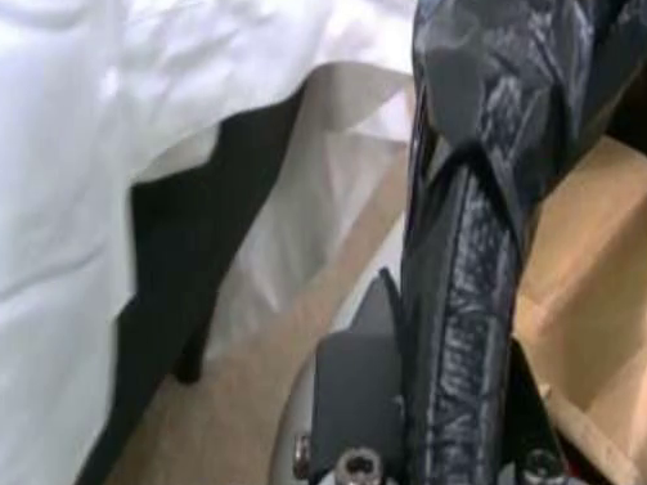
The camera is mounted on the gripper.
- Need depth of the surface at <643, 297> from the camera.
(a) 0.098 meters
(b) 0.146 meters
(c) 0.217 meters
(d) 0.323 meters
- (b) 0.146 meters
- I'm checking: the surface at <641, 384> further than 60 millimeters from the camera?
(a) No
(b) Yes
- (b) Yes
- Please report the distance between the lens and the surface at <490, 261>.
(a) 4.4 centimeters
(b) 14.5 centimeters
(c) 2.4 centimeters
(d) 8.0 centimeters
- (d) 8.0 centimeters
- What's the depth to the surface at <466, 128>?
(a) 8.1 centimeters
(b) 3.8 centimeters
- (a) 8.1 centimeters
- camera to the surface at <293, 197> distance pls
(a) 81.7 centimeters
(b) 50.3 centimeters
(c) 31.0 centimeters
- (b) 50.3 centimeters
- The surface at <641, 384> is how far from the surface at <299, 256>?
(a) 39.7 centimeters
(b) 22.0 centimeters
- (a) 39.7 centimeters
